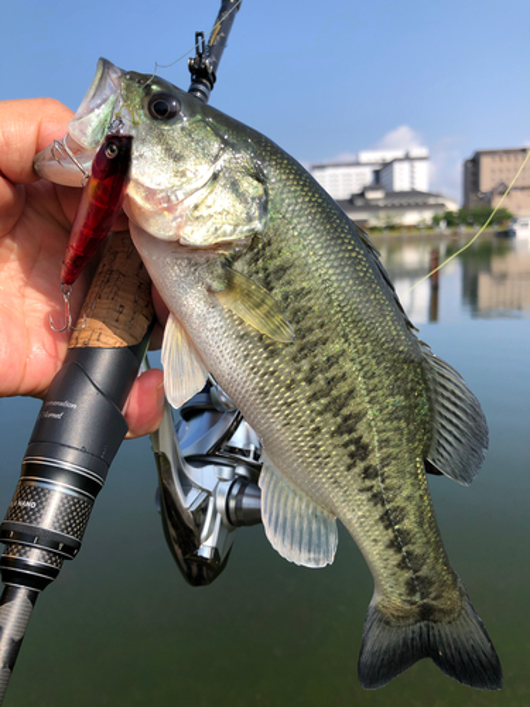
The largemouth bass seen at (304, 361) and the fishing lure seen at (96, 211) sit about 8.6 centimeters from each other.
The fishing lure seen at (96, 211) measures 1.2 centimeters across.
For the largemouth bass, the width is 8.8 centimeters.
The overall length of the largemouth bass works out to 26.6 centimeters.
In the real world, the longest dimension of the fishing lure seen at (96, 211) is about 6.7 centimeters.
